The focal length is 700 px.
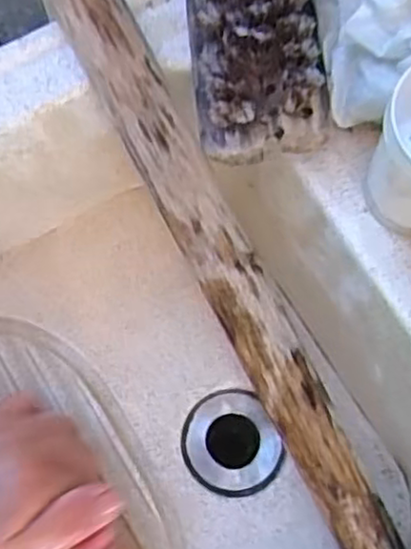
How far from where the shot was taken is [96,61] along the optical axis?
1.083ft

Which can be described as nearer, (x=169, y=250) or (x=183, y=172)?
(x=183, y=172)

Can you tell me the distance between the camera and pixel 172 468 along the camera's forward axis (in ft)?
1.384

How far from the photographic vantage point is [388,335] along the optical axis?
35.4cm

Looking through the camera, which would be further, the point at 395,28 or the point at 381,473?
the point at 381,473

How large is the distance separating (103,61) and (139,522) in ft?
0.832

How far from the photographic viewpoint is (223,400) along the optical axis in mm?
439

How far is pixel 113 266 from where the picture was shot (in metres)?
0.459

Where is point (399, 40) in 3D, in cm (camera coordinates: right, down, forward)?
(8.4, -10.1, 30.7)

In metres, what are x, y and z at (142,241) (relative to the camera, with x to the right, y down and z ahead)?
(-0.042, -0.022, 0.464)

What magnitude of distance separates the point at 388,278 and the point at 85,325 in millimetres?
201

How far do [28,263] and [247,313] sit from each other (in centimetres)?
17.2

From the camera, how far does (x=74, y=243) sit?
0.462 m

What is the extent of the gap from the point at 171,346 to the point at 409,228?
0.572 ft

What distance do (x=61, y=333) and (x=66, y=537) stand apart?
0.492 ft

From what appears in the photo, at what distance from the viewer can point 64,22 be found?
33.9cm

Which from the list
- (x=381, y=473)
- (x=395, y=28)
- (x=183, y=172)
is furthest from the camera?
(x=381, y=473)

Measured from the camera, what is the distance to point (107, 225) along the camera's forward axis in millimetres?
466

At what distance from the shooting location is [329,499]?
0.371 metres

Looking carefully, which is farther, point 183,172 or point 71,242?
point 71,242

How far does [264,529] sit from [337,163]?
22.0 centimetres

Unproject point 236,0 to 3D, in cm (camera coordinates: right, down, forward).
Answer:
(1.5, -13.2, 34.0)

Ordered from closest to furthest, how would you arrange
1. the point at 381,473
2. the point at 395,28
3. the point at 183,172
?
the point at 395,28, the point at 183,172, the point at 381,473
